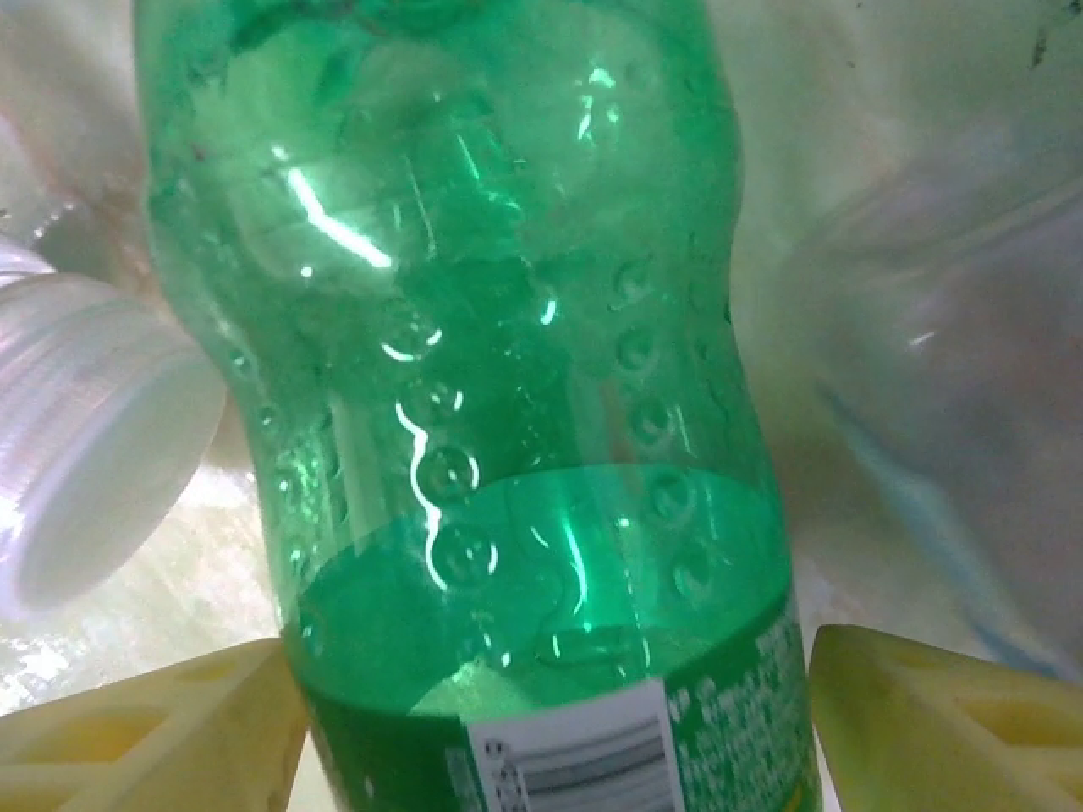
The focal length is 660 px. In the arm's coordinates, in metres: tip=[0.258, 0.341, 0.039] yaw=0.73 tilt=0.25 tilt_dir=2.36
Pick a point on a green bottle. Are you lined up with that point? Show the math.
Green bottle: at (506, 337)
Spot straight below the gripper: (559, 587)
Offset right in the image: about -0.005 m
Offset up in the image: about 0.047 m
Image right, in the arm's axes = (cos(yaw), sin(yaw)) = (cos(0.73), sin(0.73)) = (0.745, 0.667)
Image up, in the arm's axes = (-sin(yaw), cos(yaw)) = (-0.667, 0.745)
Move = offset right * image right + offset up * image up = -0.005 * (0.745, 0.667) + 0.047 * (-0.667, 0.745) = (-0.035, 0.032) m
Goal = tip + move = (0.258, 0.341) + (-0.035, 0.032) = (0.223, 0.373) m
Distance to move = sqrt((-0.035)^2 + 0.032^2) = 0.047 m
Lined up (within 0.02 m)? 0.047 >= 0.02, so no
